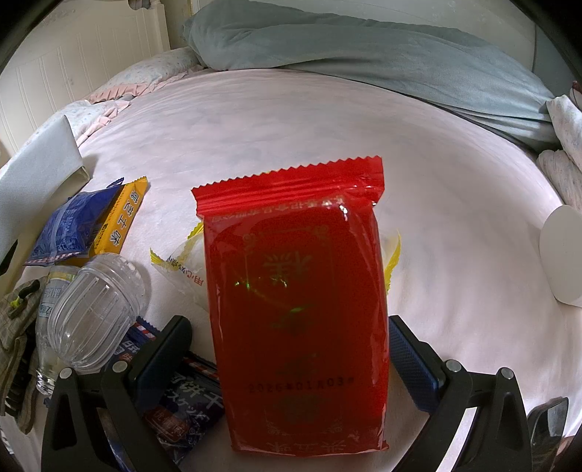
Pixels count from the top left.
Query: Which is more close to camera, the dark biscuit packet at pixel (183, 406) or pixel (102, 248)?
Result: the dark biscuit packet at pixel (183, 406)
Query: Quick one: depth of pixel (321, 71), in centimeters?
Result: approx. 44.3 cm
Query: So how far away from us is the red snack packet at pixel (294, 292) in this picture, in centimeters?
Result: approx. 5.9 cm
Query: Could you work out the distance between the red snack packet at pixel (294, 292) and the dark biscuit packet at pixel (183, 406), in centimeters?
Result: approx. 6.5 cm
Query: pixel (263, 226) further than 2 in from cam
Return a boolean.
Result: true
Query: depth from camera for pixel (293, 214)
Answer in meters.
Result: approx. 0.065 m
